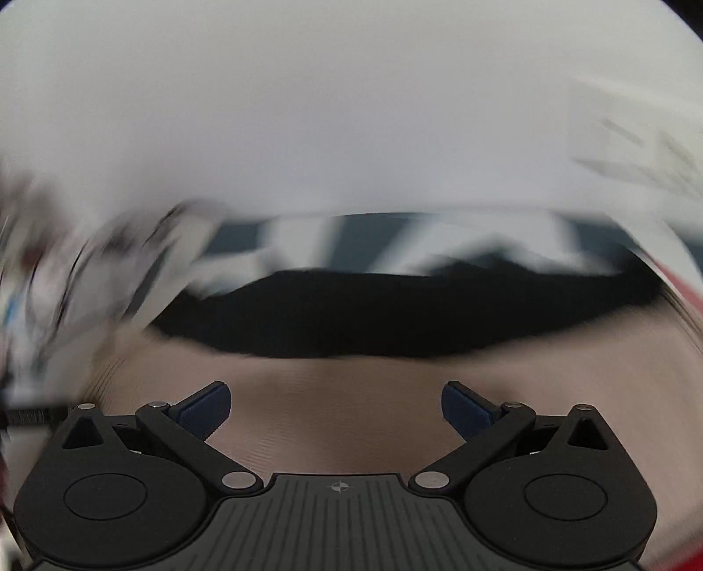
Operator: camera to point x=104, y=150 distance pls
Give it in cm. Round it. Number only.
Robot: 37
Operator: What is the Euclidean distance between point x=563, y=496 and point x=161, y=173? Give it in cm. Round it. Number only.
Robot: 49
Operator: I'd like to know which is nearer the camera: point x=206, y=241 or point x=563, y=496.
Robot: point x=563, y=496
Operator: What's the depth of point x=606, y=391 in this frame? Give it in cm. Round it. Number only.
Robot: 15
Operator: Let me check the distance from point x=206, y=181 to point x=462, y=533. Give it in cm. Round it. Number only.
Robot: 44
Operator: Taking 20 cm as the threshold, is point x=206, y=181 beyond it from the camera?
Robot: yes
